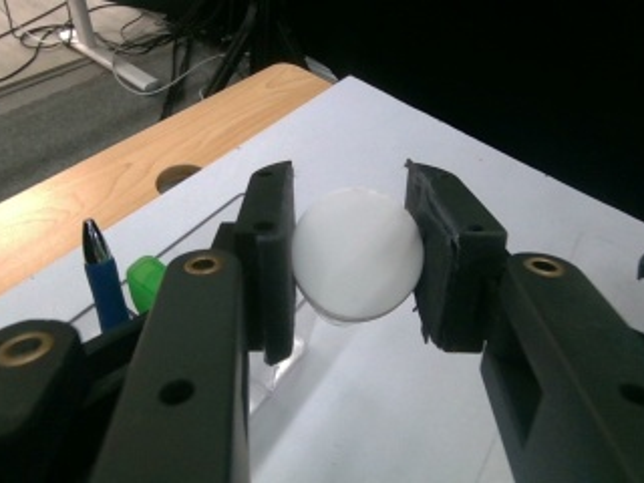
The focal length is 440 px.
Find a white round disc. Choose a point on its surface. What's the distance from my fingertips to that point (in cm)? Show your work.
Where the fingertips would meet: pixel (339, 222), depth ≈ 10.8 cm
White round disc: pixel (357, 236), depth ≈ 10.1 cm
Ahead = object depth - fingertip depth = 10.1 - 10.8 = -0.7 cm
Right of the fingertips ≈ 0.4 cm
Down from the fingertips ≈ 0.3 cm
Distance = sqrt(ahead^2 + right^2 + down^2) = sqrt((-0.7)^2 + 0.4^2 + 0.3^2) = 0.9 cm
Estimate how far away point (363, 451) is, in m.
0.250
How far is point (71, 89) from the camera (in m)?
1.561
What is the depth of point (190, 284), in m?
0.072
